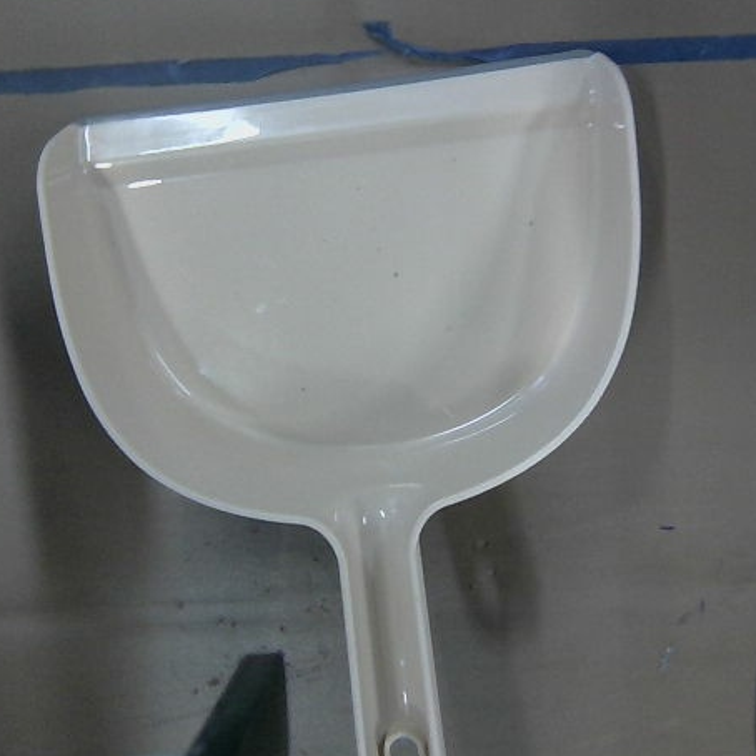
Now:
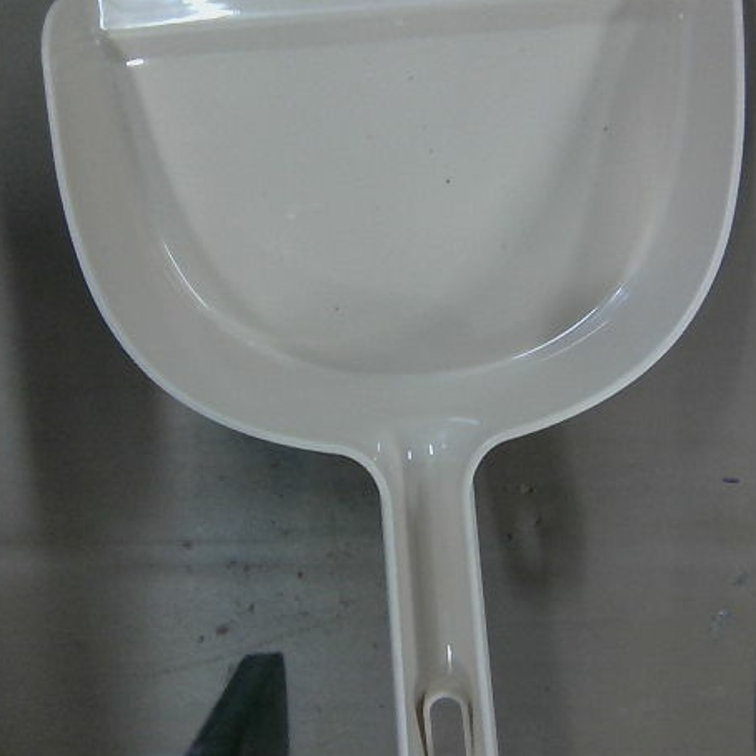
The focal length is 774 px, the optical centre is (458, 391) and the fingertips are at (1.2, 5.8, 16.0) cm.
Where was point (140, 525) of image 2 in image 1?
[137, 588]
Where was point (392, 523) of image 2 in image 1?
[348, 582]
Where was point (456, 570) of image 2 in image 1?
[408, 623]
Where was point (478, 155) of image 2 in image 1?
[421, 251]
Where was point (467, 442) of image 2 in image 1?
[414, 506]
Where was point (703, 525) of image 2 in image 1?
[645, 569]
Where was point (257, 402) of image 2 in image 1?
[230, 478]
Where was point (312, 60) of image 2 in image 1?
[271, 178]
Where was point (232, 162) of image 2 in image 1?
[206, 267]
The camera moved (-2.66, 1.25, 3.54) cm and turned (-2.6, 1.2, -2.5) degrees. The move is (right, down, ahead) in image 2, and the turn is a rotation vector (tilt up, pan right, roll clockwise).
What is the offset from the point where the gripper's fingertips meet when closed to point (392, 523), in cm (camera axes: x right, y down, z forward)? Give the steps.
In image 1: (348, 582)
Lens distortion: small
With the camera's turn undone = (348, 582) rotated by (2.6, -1.2, 2.5) degrees = (325, 540)
Parallax in x = 325 − 392 = -67 px
Pixels from centre = 325 − 458 = -133 px
Depth = (focal length × move right − pixels from centre × move ahead) / parallax = (774 × (-2.66) − (-133) × 3.54) / (-67) = (-2058.84 − (-470.82)) / (-67) = -1588.02 / (-67) = 23.7 cm
Right of the camera = (x − centre x) × depth / focal length = (392 − 458) × 23.7 / 774 = -2.0 cm
Down from the camera = (y − centre y) × depth / focal length = (523 − 391) × 23.7 / 774 = 4.0 cm
From the fingertips = (right, down, depth) − fingertips = (-2.0, 4.0, 23.7) − (1.2, 5.8, 16.0) = (-3.2, -1.8, 7.7) cm
Between the fingers? no
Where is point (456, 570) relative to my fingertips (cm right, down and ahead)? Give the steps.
In image 1: (408, 623)
Lens distortion: small
With the camera's turn undone = (408, 623) rotated by (2.6, -1.2, 2.5) degrees = (383, 583)
Parallax in x = 383 − 456 = -73 px
Pixels from centre = 383 − 458 = -75 px
Depth = (focal length × move right − pixels from centre × move ahead) / parallax = (774 × (-2.66) − (-75) × 3.54) / (-73) = (-2058.84 − (-265.5)) / (-73) = -1793.34 / (-73) = 24.6 cm
Right of the camera = (x − centre x) × depth / focal length = (456 − 458) × 24.6 / 774 = -0.1 cm
Down from the camera = (y − centre y) × depth / focal length = (570 − 391) × 24.6 / 774 = 5.7 cm
From the fingertips = (right, down, depth) − fingertips = (-0.1, 5.7, 24.6) − (1.2, 5.8, 16.0) = (-1.3, -0.1, 8.6) cm
Between the fingers? no
